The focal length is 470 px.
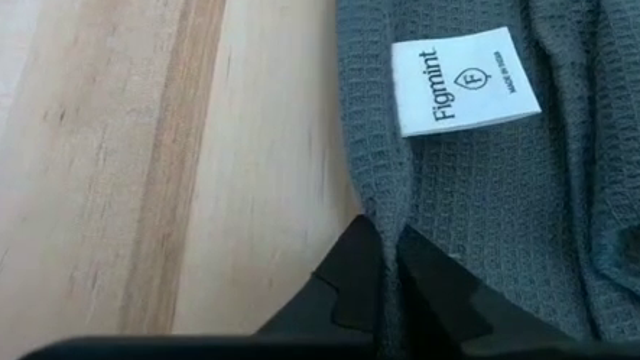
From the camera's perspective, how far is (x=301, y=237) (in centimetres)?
10.9

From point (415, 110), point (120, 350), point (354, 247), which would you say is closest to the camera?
point (120, 350)

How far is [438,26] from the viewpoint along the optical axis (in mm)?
123

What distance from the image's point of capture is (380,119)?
4.29 inches

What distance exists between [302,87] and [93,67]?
50 mm

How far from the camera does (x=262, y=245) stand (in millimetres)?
107

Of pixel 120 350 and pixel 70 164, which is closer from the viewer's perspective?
pixel 120 350

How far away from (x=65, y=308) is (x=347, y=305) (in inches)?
2.60

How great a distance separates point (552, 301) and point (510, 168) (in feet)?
0.107

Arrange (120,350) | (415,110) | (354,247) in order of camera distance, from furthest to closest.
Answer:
(415,110) > (354,247) > (120,350)

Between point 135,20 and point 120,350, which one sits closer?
point 120,350

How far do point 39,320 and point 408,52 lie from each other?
10.2 centimetres

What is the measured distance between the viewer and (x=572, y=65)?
121 millimetres

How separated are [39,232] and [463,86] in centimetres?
10.1

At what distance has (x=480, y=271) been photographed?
107 mm

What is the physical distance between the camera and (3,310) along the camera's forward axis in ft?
0.320

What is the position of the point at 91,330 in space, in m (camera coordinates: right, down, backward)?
(-0.047, 0.031, -0.099)

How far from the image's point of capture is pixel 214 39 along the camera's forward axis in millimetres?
118

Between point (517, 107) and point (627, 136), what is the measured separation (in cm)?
2.8

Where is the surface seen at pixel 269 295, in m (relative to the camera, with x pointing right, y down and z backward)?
(-0.011, 0.025, -0.105)

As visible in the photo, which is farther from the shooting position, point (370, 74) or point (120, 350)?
point (370, 74)

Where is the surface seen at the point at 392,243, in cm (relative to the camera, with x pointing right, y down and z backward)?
(1.4, 1.2, -9.1)

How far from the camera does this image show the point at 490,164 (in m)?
0.115
